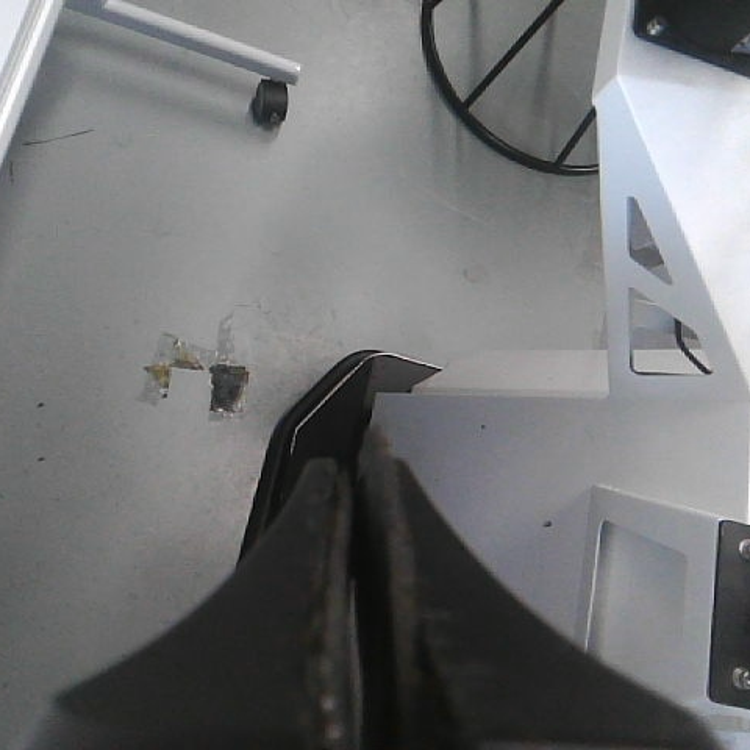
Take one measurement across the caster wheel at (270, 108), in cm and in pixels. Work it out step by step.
True size: about 6.4 cm
Opposite edges: (270, 80), (270, 125)
Size in the image = 125 - 80 = 45 px
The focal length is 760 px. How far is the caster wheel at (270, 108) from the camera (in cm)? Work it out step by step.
Depth = focal length * true size / size in the image = 760 * 6.4 / 45 = 108.1 cm
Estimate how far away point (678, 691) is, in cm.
34.6
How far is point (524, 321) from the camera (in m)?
1.168
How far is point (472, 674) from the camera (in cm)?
6.4
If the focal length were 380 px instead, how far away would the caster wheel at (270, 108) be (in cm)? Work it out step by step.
Depth = focal length * true size / size in the image = 380 * 6.4 / 45 = 54.0 cm
